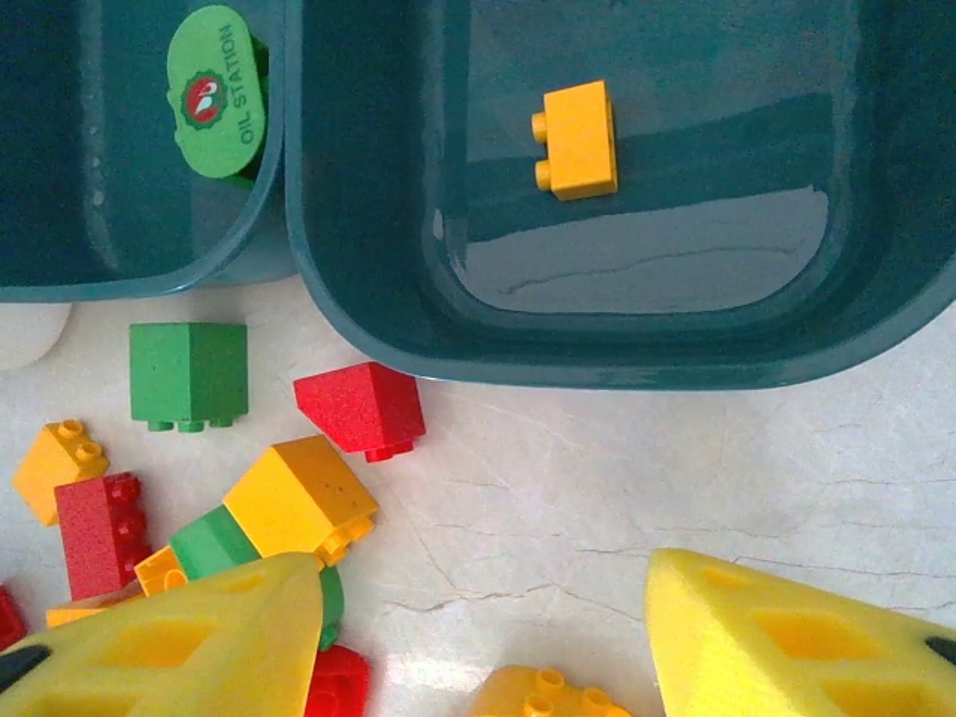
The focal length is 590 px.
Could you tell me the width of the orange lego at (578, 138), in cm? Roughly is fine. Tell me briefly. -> Roughly 2 cm.
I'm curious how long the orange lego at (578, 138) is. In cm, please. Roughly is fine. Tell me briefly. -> It comes to about 3 cm.
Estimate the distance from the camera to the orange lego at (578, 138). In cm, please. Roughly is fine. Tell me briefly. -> 18 cm or so.
